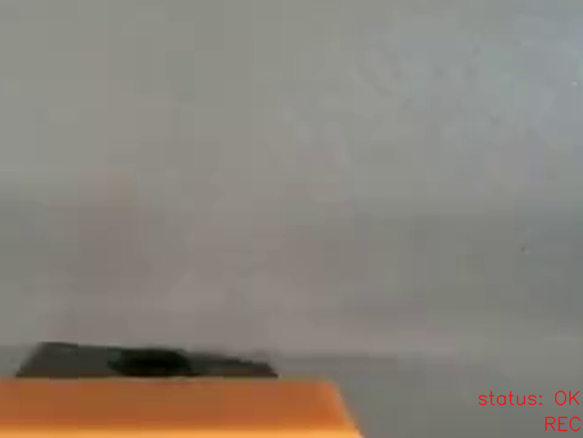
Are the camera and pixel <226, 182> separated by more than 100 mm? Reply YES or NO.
YES
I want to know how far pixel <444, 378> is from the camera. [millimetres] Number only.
204
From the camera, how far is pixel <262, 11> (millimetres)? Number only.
191
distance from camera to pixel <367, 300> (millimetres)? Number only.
200
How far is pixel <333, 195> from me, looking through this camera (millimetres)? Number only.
197
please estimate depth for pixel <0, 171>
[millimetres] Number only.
183
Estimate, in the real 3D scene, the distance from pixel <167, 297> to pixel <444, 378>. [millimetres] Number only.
82
